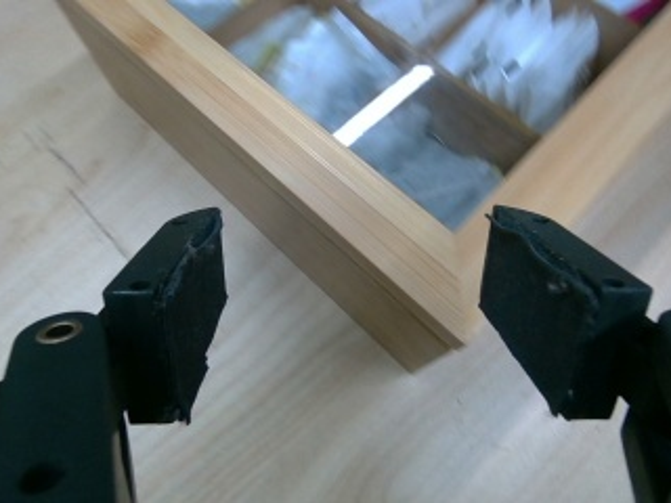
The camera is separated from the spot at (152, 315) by 3 in.
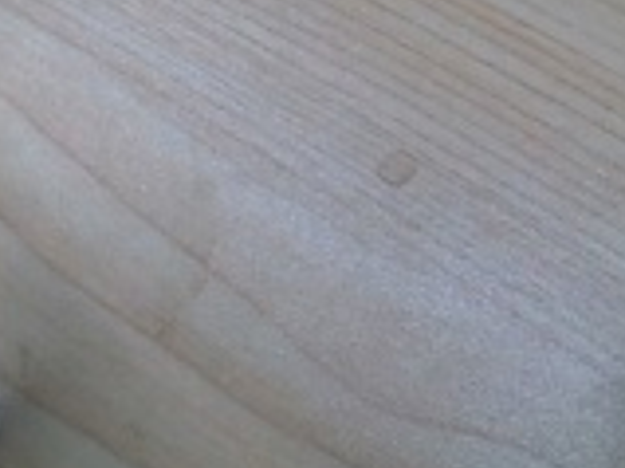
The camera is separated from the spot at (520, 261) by 4 in.
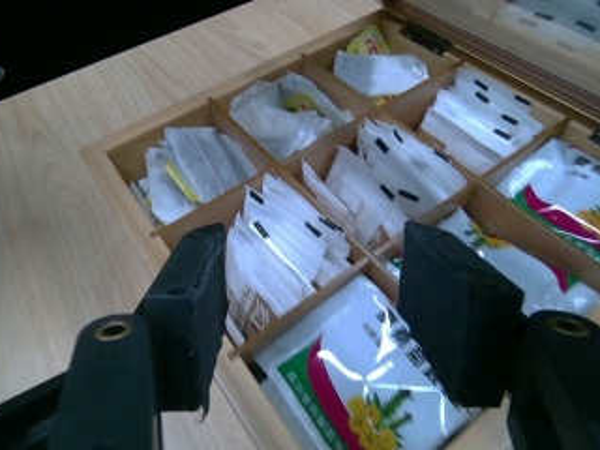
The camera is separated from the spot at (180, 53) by 16 in.
